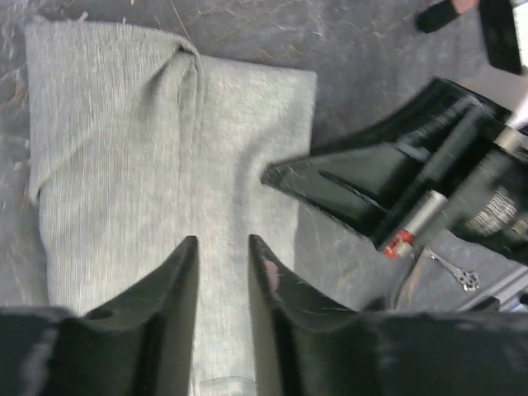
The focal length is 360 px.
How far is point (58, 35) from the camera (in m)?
0.167
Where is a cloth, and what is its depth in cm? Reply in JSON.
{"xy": [163, 123], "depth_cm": 20.1}
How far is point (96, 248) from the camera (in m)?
0.197
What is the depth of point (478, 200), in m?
0.197
